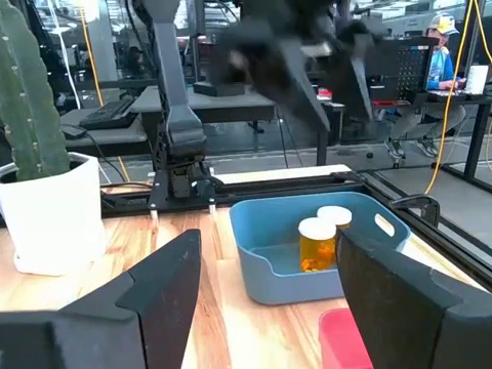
The horizontal offset in the image from the tool tip to the white cap at x=318, y=230 is 8.4 cm to the right.
In camera coordinates, the white cap at x=318, y=230 has a depth of 41.8 cm.
The gap between the jaw tips and the dark teal bin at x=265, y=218 is about 38.1 cm.
